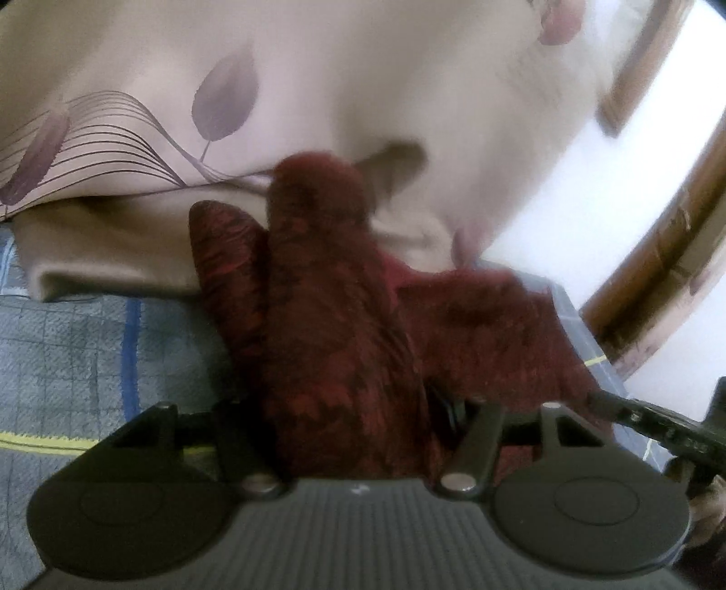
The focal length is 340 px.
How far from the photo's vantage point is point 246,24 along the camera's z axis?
0.621 ft

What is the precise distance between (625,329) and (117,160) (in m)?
1.52

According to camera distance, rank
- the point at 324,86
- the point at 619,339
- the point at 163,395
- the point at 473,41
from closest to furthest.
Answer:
the point at 163,395 < the point at 473,41 < the point at 324,86 < the point at 619,339

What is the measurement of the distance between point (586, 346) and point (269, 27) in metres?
0.69

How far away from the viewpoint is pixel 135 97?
6.78 inches

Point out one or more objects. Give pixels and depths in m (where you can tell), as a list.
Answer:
- grey checked sheet (91,354): 0.122 m
- red garment (327,317)

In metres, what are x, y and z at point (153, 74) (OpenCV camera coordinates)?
(-0.158, -0.172, 0.177)

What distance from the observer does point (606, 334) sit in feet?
3.65

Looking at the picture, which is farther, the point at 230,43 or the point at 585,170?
the point at 585,170

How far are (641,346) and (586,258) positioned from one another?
0.76 m

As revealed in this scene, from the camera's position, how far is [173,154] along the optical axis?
0.21m

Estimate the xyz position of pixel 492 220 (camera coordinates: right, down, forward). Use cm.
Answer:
(17.6, -10.8, 42.2)

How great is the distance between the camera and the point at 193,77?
19.9 cm

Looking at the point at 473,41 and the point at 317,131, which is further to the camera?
the point at 317,131

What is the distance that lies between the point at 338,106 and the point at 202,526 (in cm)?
28.5

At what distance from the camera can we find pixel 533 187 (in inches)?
15.69

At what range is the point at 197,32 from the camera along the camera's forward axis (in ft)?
0.58

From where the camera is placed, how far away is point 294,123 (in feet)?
0.81
